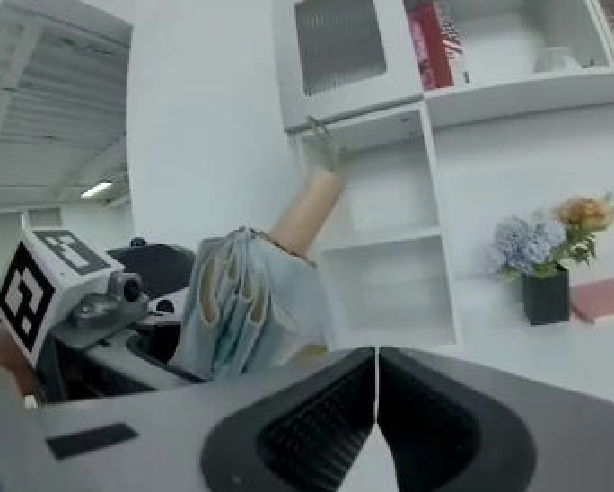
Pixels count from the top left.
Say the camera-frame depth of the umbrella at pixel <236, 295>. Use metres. 0.15 metres
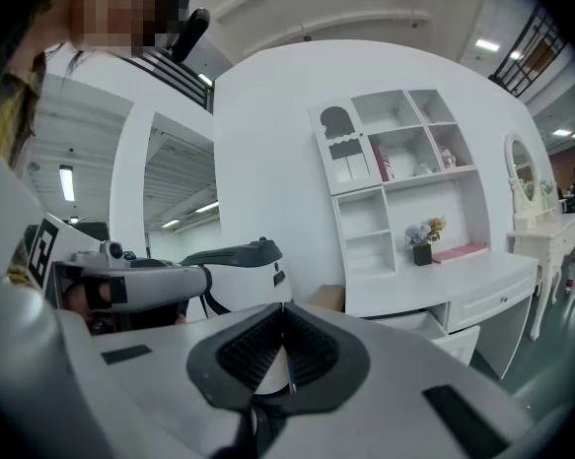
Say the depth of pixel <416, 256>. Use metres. 0.73 metres
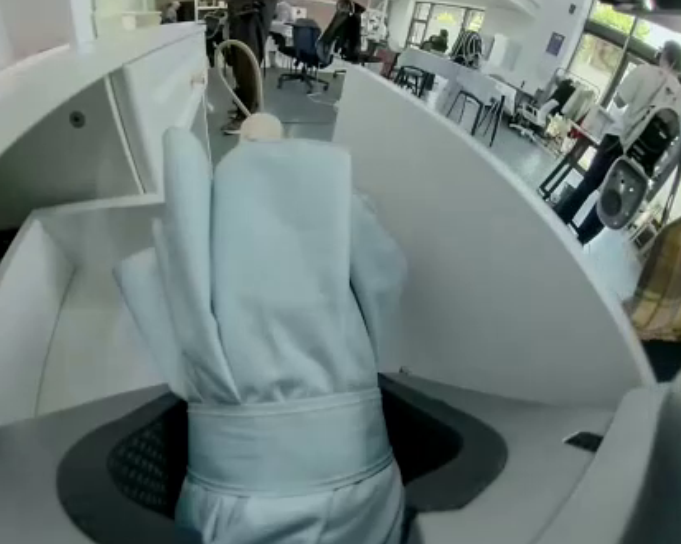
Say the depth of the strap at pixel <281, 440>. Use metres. 0.07 metres
